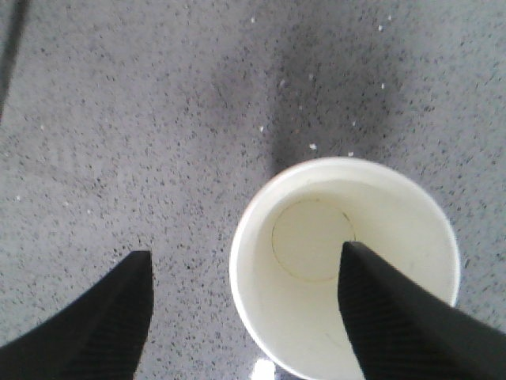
For the fingers to line up with the cup, the hand should shift 4.2cm to the right.
The along-axis distance from the fingertips to the cup works out to 11.9cm.
Relative to where the jaws point in the wrist view, the cup is 9.6cm down.
